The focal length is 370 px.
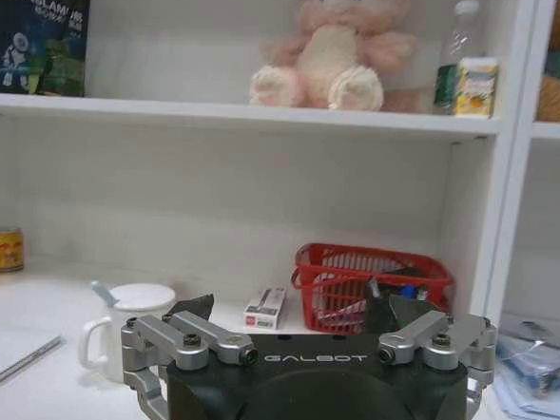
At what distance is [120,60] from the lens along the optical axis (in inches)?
31.73

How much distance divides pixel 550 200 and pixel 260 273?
56.9cm

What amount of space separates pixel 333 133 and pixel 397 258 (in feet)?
0.911

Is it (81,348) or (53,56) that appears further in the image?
(53,56)

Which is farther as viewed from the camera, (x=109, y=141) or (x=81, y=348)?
(x=109, y=141)

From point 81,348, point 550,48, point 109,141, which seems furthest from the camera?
point 109,141

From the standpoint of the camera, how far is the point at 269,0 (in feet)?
2.375

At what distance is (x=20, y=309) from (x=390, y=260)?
26.11 inches

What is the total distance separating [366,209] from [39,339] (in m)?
0.576

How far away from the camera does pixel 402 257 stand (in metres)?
0.718

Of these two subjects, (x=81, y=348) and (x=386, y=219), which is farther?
(x=386, y=219)

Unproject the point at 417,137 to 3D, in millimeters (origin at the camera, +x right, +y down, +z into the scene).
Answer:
(217, -114, 583)

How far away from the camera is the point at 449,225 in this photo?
645 mm

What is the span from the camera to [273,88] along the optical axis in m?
0.539

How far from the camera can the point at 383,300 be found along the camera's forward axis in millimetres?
477

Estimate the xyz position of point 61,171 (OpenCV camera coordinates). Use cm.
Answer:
(-51.1, -9.0, 87.2)

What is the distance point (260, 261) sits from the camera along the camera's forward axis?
0.793 meters

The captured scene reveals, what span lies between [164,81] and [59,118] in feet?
0.803

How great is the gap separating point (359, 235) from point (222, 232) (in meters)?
0.289

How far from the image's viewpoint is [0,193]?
0.855 metres

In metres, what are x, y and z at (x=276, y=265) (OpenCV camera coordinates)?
(-0.008, 0.118, 0.787)

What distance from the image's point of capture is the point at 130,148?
825mm

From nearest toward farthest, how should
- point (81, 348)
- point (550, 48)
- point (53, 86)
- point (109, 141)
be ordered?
point (81, 348) < point (550, 48) < point (53, 86) < point (109, 141)
